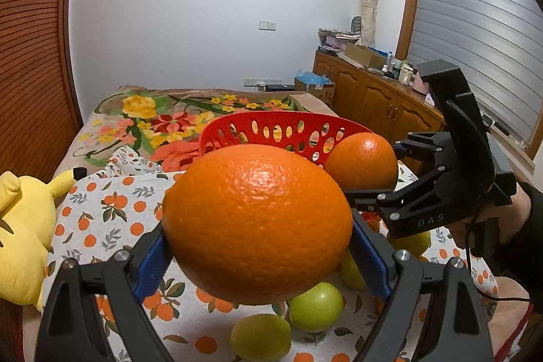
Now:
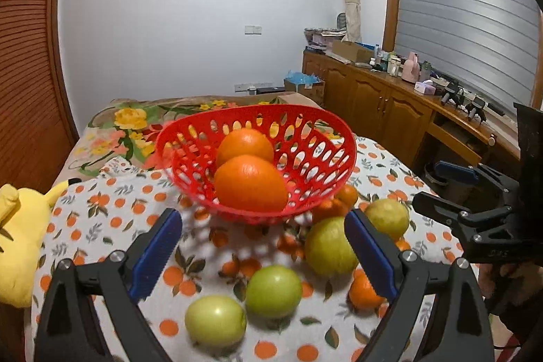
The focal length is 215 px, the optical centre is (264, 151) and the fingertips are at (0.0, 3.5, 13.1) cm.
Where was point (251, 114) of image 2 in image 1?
[289, 120]
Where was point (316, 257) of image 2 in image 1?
[351, 272]
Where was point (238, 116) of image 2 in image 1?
[277, 120]
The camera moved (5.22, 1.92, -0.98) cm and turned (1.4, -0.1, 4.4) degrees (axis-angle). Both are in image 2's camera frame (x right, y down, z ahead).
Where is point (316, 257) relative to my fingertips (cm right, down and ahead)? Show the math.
Same point in image 1: (351, 272)
Lens distortion: too large to triangulate
Depth by eye ≈ 18.7 cm
Right of the camera ≈ 5.1 cm
Down from the camera ≈ 10.3 cm
From the fingertips = (right, down, depth) - fingertips = (5.1, 10.3, 18.7) - (0.0, 3.5, 13.1) = (5.1, 6.8, 5.6) cm
Between the fingers? no
